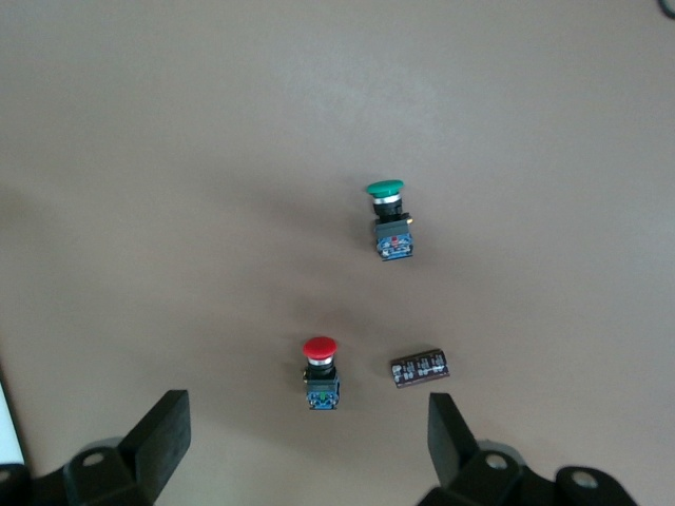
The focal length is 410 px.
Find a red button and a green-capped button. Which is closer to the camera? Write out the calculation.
Red button: pixel (320, 348), depth ≈ 45.4 cm
Green-capped button: pixel (385, 189), depth ≈ 40.3 cm
Compare the depths: 40.3 < 45.4
Closer: green-capped button
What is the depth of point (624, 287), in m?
0.443
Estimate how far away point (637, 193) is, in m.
0.419
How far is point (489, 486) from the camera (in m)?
0.096
